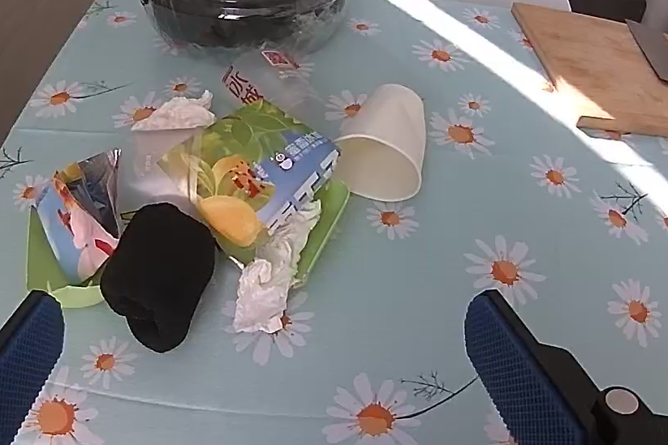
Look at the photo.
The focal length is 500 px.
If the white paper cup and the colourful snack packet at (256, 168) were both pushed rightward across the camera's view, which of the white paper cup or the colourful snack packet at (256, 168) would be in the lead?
The white paper cup.
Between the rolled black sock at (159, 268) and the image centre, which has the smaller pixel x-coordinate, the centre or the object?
The object.
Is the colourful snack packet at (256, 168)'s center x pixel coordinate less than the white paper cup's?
Yes.
